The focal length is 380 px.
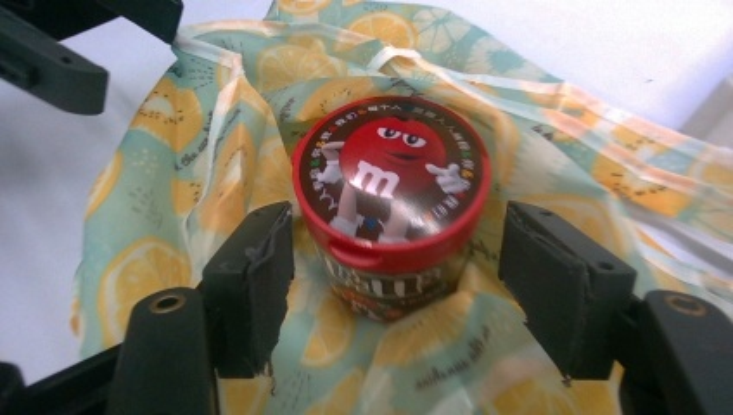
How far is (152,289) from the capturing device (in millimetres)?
127

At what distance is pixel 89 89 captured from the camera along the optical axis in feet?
0.433

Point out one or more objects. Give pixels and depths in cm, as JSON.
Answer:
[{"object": "red-lidded can", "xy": [391, 208], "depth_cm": 11.0}]

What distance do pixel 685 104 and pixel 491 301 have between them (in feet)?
0.675

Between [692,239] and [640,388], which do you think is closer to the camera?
[640,388]

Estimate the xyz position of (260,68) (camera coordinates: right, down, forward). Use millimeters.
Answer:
(-56, -73, 198)

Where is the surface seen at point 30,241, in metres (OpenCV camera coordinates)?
(-0.189, 0.019, 0.210)

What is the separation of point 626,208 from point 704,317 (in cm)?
14.3

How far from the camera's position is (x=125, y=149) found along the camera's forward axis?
15.2 cm

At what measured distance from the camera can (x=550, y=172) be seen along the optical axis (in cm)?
11.4

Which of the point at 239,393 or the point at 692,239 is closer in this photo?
the point at 239,393

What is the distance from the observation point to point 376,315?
0.157 meters

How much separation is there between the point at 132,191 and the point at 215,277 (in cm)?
10.0

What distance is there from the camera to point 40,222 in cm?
21.6

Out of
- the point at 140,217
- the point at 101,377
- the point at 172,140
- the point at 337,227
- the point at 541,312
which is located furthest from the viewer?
the point at 172,140

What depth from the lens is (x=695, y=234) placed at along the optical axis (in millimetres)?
173

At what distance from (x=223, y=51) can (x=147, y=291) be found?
0.122 metres

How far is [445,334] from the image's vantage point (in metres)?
0.128
